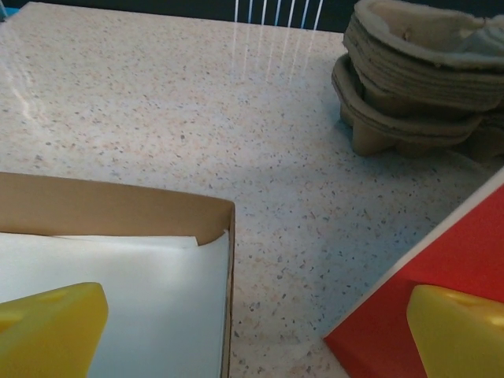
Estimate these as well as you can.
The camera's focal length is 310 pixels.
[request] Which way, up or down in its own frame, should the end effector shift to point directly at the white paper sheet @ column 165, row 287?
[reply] Move down.
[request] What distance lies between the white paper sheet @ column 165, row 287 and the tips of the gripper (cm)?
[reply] Estimated at 8.5 cm.
